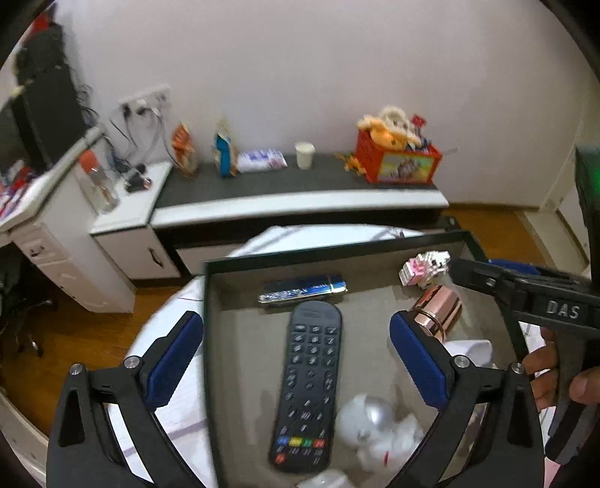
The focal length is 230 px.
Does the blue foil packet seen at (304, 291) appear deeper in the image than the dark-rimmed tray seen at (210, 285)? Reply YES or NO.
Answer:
YES
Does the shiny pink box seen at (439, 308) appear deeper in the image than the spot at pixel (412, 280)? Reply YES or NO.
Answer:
NO
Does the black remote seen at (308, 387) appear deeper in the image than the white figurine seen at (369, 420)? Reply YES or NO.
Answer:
YES
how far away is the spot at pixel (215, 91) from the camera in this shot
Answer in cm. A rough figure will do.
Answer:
70 cm
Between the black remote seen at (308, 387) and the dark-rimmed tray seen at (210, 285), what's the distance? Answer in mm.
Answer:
113 mm
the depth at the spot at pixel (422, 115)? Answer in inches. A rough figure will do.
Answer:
33 in
